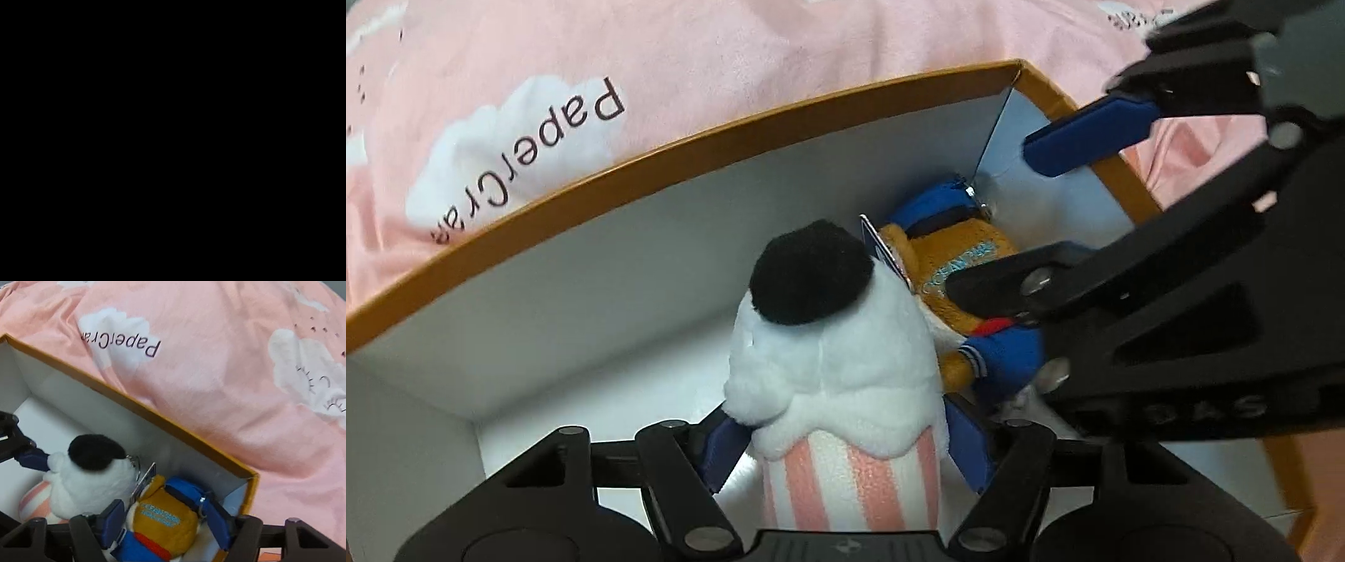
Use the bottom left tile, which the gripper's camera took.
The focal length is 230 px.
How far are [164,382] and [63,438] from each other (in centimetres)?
14.0

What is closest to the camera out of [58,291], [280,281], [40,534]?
[40,534]

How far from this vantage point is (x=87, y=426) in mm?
256

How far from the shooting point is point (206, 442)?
156mm

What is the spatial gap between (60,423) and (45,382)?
0.062m

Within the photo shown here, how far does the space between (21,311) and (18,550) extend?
0.476 m

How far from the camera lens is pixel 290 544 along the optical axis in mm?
62

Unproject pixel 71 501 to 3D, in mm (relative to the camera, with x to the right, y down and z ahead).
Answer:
(-78, 60, 155)

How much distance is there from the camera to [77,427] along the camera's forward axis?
0.882ft

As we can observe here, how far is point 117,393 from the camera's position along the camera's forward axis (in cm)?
17.1

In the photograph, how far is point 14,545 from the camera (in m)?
0.056

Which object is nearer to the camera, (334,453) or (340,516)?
(340,516)

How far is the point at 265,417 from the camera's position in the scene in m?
0.241

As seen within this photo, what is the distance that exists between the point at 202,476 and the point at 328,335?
372 millimetres

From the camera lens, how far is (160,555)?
16.5 centimetres

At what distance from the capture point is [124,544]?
16.6cm

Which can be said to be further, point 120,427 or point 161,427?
point 120,427

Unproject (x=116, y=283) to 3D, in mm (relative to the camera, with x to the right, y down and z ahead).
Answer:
(-95, -246, 340)

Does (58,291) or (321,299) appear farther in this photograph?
(321,299)

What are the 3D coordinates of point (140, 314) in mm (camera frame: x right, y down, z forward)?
(-44, -152, 296)

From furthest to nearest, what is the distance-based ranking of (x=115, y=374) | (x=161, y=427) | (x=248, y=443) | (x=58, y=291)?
1. (x=58, y=291)
2. (x=115, y=374)
3. (x=248, y=443)
4. (x=161, y=427)

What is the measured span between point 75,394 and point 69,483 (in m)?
0.092

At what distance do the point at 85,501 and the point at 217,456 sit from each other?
0.337 feet
